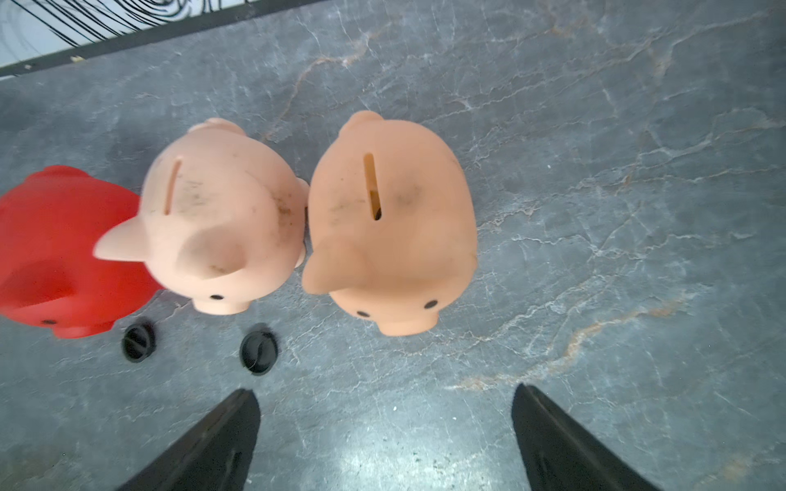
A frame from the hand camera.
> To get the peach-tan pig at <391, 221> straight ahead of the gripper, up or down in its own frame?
up
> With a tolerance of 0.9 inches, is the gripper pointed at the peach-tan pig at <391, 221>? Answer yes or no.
No
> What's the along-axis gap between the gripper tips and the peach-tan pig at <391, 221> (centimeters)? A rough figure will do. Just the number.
6
